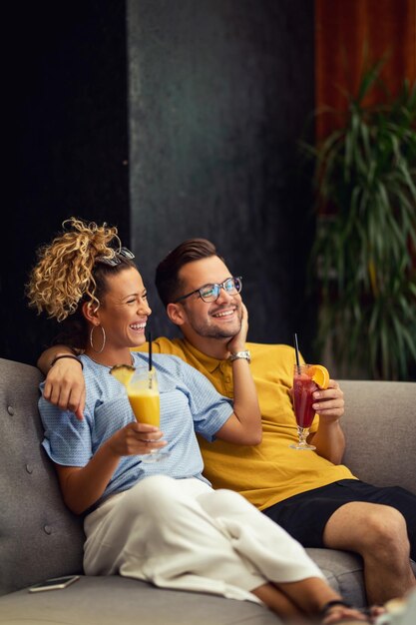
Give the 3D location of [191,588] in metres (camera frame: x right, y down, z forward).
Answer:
(-0.04, 0.64, 2.22)

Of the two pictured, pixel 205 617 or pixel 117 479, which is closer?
pixel 205 617

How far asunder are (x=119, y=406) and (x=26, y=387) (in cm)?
28

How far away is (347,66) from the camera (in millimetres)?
5875

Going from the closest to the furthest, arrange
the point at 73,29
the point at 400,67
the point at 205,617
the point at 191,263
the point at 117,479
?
the point at 205,617 → the point at 117,479 → the point at 191,263 → the point at 73,29 → the point at 400,67

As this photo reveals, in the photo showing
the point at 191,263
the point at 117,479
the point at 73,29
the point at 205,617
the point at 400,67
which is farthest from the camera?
the point at 400,67

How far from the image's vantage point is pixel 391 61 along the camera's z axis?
575cm

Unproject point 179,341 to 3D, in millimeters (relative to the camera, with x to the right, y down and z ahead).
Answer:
(-95, 97, 3129)

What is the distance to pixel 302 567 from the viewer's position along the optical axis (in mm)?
2115

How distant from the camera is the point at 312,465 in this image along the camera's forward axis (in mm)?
2895

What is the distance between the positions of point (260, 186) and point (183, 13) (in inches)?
44.8

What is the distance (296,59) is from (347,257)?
50.4 inches

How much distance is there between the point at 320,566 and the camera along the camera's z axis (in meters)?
2.45

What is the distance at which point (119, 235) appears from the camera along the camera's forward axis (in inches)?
168

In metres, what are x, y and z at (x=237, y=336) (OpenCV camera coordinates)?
(0.09, 0.08, 2.98)

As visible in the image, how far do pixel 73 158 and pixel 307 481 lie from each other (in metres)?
2.16

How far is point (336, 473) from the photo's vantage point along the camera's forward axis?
2.90 meters

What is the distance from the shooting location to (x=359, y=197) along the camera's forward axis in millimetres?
5180

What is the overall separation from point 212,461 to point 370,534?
1.97ft

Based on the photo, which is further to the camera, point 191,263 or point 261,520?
point 191,263

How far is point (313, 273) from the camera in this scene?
565cm

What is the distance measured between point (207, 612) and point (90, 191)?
259 cm

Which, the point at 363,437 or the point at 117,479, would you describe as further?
the point at 363,437
